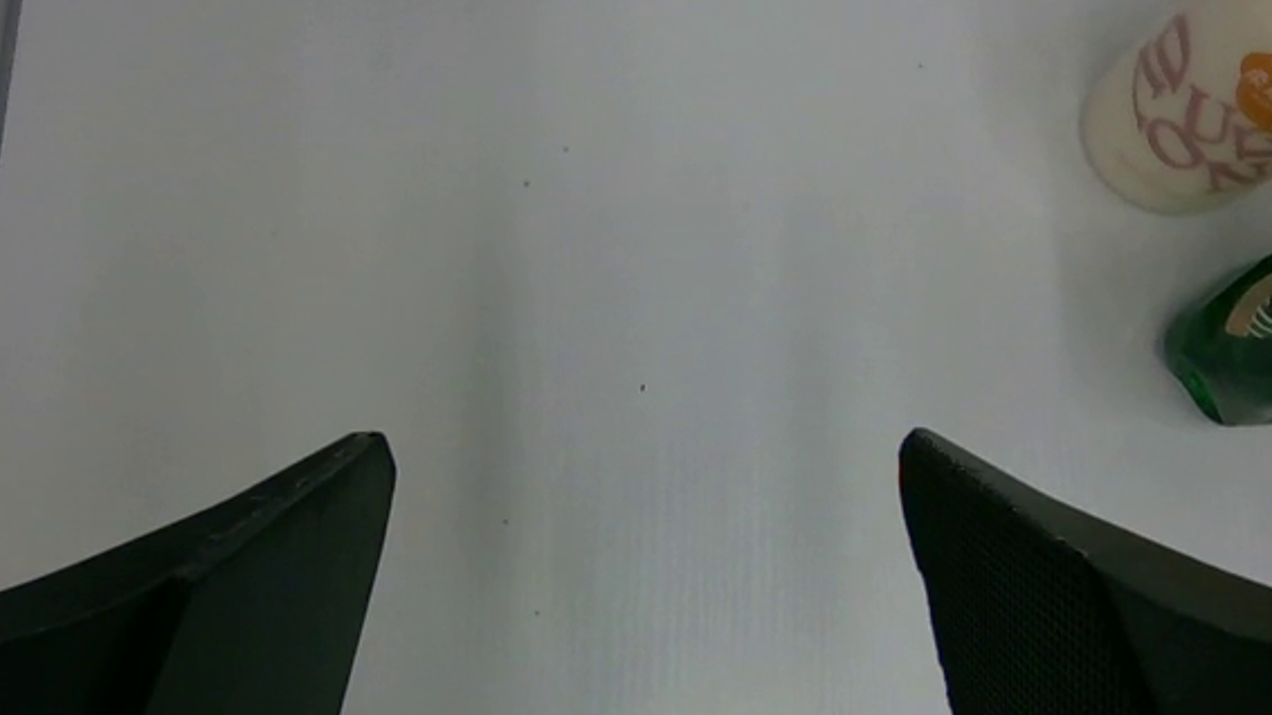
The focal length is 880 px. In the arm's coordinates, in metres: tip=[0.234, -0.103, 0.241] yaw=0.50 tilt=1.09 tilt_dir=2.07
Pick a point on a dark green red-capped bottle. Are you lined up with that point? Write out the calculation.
Dark green red-capped bottle: at (1252, 351)
Where the gripper would land if it went straight down: (647, 504)
Error right in the image ~ 0.222 m
Error up in the image ~ 0.052 m
Image right, in the arm's axes = (cos(yaw), sin(yaw)) = (cos(0.50), sin(0.50)) = (0.878, 0.479)
Image up, in the arm's axes = (-sin(yaw), cos(yaw)) = (-0.479, 0.878)
Move = error right * image right + error up * image up = 0.222 * (0.878, 0.479) + 0.052 * (-0.479, 0.878) = (0.170, 0.152) m
Goal = tip + move = (0.234, -0.103) + (0.170, 0.152) = (0.404, 0.049) m
Length of the move = sqrt(0.170**2 + 0.152**2) = 0.228 m
Lined up (within 0.02 m)? 0.228 >= 0.02, so no
